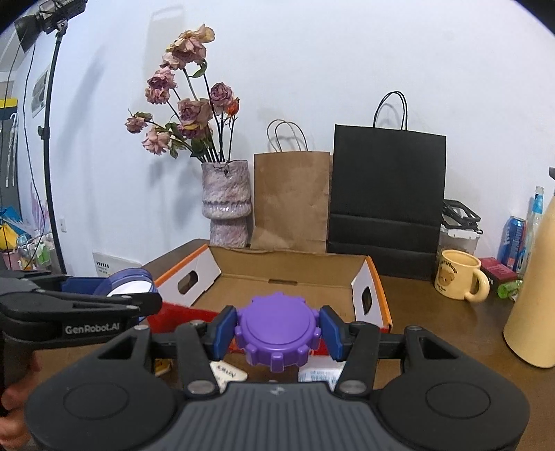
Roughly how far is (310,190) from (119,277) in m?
0.489

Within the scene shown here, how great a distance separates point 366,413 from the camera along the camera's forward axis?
0.151ft

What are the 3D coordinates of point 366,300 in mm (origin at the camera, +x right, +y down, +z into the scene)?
(139, 79, 385)

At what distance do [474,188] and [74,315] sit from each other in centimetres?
77.7

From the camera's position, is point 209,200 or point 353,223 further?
point 209,200

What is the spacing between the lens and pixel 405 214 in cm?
51.0

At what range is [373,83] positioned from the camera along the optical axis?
0.526m

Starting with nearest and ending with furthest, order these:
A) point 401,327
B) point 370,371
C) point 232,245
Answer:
point 370,371
point 401,327
point 232,245

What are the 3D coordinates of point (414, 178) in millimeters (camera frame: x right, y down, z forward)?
(290, -154, 481)

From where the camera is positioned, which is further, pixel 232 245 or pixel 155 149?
pixel 232 245

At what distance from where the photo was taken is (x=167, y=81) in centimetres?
44.8

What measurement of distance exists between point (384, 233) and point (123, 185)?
38.74 inches

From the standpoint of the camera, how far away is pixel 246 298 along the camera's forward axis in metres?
0.470

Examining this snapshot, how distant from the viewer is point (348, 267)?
0.490 m

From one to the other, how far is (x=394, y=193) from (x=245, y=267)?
35.9 centimetres

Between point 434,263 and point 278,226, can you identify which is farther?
point 278,226

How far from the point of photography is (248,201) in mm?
677

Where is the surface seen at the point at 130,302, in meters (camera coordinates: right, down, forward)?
(-0.091, 0.032, 0.138)

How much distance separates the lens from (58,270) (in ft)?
4.486

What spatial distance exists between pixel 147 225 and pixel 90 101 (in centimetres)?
74.3

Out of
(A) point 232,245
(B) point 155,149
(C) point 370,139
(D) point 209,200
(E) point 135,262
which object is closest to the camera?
(C) point 370,139

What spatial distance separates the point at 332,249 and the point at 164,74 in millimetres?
567

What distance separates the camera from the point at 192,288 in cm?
44.3
